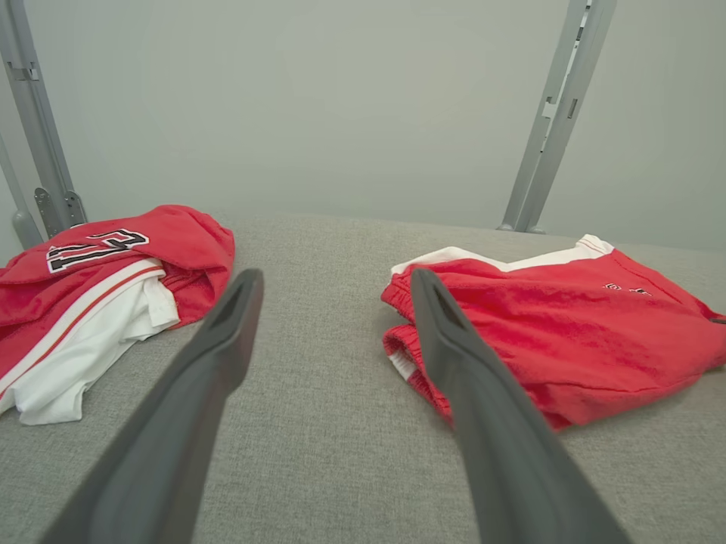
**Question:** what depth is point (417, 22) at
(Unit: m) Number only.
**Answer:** 0.630

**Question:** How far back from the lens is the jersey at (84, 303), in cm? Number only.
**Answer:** 24.5

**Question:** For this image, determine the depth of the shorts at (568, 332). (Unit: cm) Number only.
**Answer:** 26.2

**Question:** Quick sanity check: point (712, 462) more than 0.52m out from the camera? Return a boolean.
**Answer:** False

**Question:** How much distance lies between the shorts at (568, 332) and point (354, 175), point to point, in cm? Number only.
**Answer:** 58.8

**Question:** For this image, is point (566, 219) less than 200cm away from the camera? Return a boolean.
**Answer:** True

